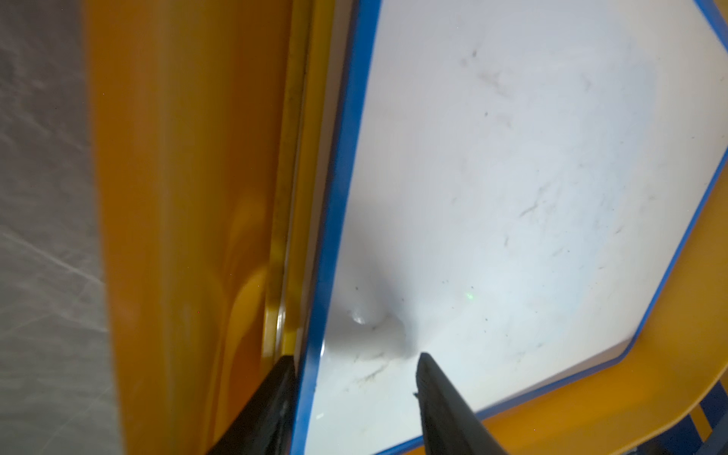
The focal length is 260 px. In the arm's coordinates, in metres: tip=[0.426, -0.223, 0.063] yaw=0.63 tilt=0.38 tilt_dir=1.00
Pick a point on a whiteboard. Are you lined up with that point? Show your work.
Whiteboard: at (532, 177)
Spot straight below the gripper: (345, 341)
Offset right in the image ≈ 0.068 m
Offset up in the image ≈ 0.063 m
Image right, in the arm's axes = (cos(yaw), sin(yaw)) = (cos(0.63), sin(0.63)) = (0.808, 0.589)
Image up, in the arm's axes = (-sin(yaw), cos(yaw)) = (-0.589, 0.808)
Move = offset right · image right + offset up · image up = 0.068 · (0.808, 0.589) + 0.063 · (-0.589, 0.808) = (0.018, 0.091) m
Target = tip + move = (0.426, -0.223) + (0.018, 0.091) = (0.444, -0.132) m
Distance to move = √(0.018² + 0.091²) = 0.093 m
Lined up (within 0.02 m)? 0.093 ≥ 0.02, so no
